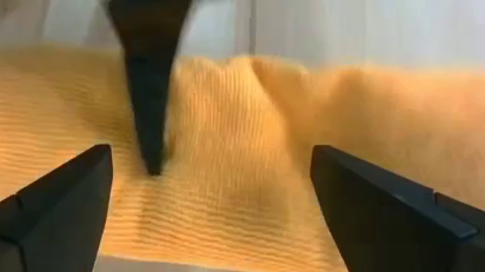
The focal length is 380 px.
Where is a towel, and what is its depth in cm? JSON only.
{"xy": [459, 127], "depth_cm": 13.2}
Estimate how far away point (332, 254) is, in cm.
12.0
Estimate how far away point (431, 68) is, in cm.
16.3
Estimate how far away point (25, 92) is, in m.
0.140
